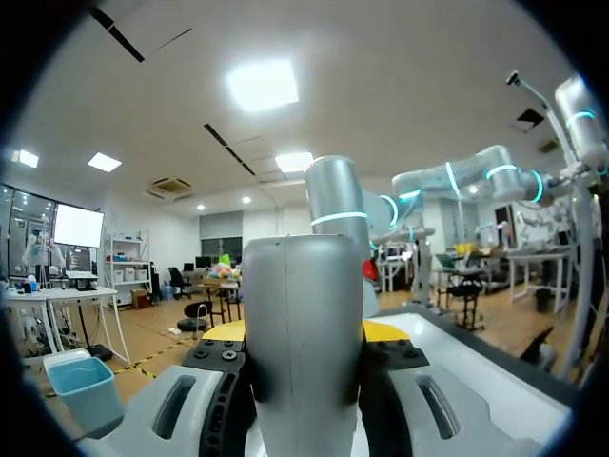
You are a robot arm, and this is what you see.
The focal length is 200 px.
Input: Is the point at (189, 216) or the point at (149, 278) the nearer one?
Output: The point at (149, 278).
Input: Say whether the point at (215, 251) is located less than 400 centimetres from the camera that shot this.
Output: No.
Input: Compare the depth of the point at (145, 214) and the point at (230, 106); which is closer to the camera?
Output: The point at (230, 106).
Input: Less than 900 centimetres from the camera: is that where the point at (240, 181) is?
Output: Yes.
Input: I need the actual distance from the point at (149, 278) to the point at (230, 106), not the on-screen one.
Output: 416 centimetres.
